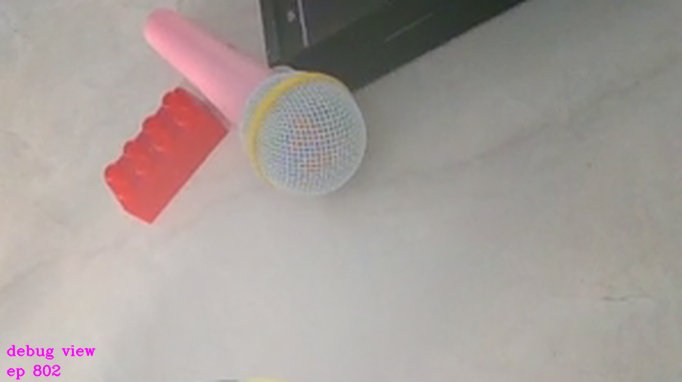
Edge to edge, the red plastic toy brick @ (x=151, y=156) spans 0.035 metres.
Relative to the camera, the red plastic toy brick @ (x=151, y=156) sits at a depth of 0.448 metres.
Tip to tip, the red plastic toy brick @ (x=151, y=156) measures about 0.066 metres.
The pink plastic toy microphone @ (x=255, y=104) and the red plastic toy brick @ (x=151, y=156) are 0.093 metres apart.
